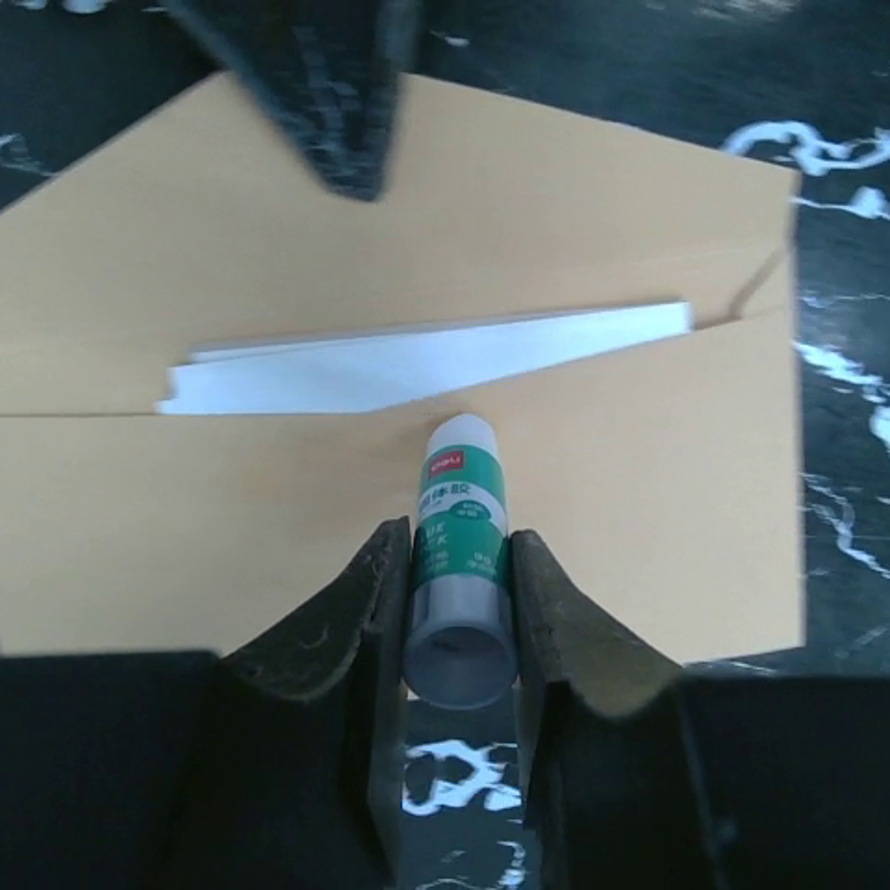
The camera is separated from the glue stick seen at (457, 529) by 13.5 centimetres.
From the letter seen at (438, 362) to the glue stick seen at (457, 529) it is 6.0 centimetres.
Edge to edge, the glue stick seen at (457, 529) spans 1.6 centimetres.
